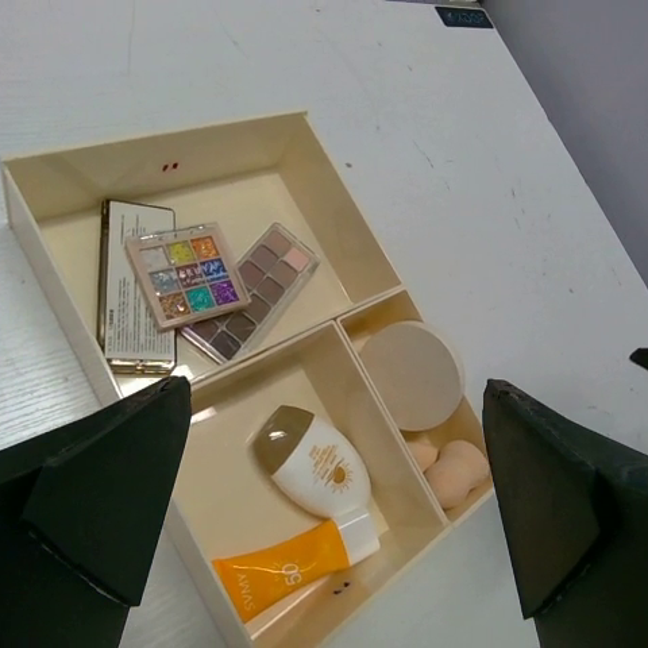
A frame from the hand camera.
Using top-left origin pixel coordinates, which of the white bottle at (312, 463) or the orange tube has the minimum vertical coordinate?
=> the white bottle
Where would the multicoloured palette at (184, 276) land, top or bottom, once the image is given a quarter-turn counterclockwise?
=> bottom
If the photo were rotated 180 degrees, which side of the orange tube would the round cream puff be on, left or right?
=> left
To separate the round cream puff from the multicoloured palette at (184, 276) by inserting the gripper between them, on which side of the multicoloured palette at (184, 276) does it enter in the image, left or right?
=> right
If the items were listed from top to bottom as they appear in the image, would the white bottle at (312, 463) come after the brownish palette at (262, 280)?
=> yes
